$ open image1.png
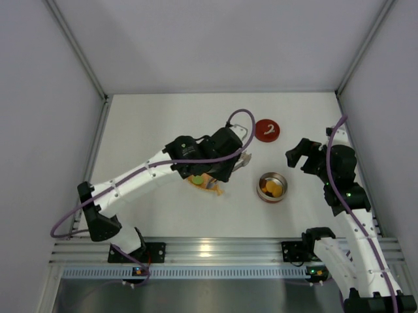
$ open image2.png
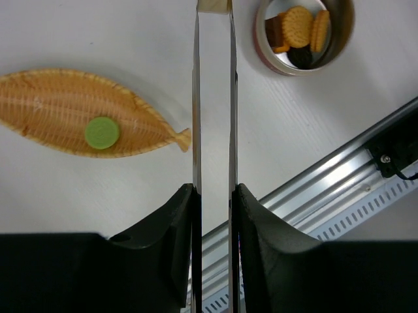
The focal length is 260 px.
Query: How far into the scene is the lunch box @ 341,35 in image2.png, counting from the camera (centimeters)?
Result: approx. 31.7 cm
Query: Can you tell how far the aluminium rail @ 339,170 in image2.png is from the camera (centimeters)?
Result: approx. 40.0 cm
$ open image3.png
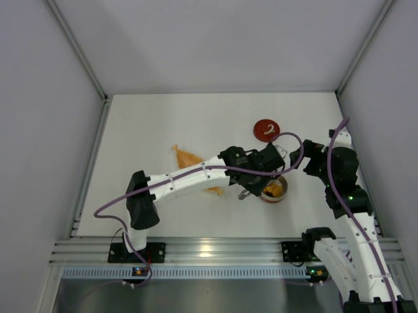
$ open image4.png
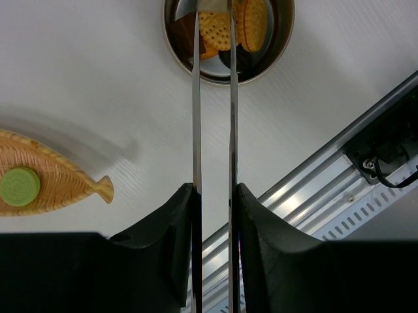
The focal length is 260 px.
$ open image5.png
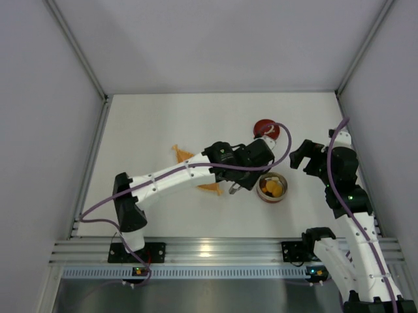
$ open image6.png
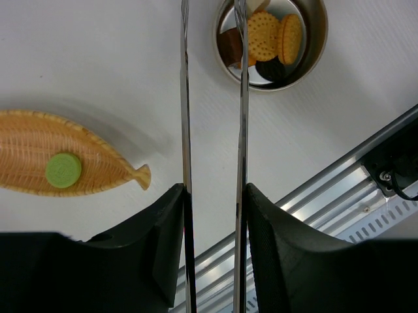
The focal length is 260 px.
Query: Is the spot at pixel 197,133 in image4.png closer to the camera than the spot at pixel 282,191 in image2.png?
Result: yes
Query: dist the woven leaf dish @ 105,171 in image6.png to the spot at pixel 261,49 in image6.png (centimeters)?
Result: approx. 23.6 cm
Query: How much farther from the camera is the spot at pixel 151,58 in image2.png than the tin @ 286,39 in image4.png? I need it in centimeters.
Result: 12.1 cm
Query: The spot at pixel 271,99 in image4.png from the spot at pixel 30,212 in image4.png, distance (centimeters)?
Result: approx. 30.5 cm
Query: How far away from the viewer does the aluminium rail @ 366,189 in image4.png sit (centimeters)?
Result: approx. 33.6 cm
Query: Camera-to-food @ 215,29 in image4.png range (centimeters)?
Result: approx. 22.5 cm
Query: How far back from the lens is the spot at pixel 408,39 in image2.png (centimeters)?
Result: approx. 35.8 cm
